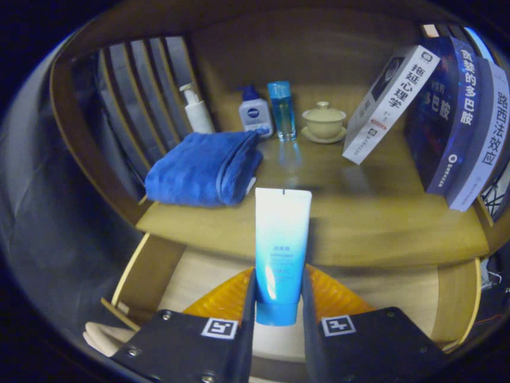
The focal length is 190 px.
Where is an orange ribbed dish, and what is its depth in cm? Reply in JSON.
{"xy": [228, 298], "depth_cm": 8.8}
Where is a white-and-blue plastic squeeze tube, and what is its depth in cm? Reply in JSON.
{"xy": [281, 254], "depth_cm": 12.0}
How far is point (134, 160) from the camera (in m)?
0.526
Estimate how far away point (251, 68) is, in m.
0.332
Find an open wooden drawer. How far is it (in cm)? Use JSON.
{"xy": [151, 272], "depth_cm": 25.7}
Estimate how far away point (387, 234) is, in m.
0.194
